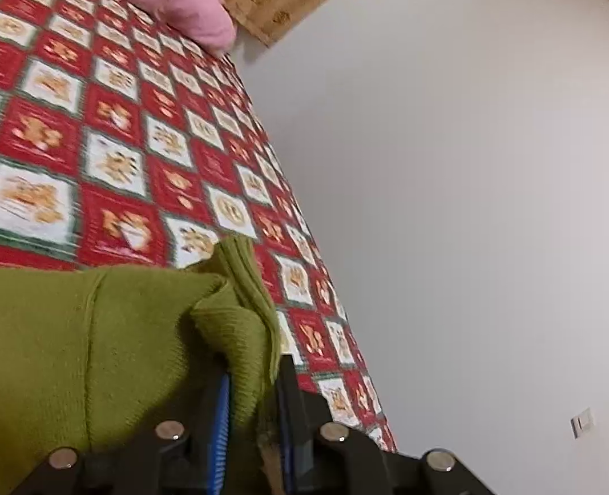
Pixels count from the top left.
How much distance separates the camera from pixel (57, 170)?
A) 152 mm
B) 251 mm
B

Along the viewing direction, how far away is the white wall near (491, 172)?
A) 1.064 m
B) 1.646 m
A

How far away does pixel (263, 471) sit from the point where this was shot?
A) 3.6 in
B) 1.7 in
A

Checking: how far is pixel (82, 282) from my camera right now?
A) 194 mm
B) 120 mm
B

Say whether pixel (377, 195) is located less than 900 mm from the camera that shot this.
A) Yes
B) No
B

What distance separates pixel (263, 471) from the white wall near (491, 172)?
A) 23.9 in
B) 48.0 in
B

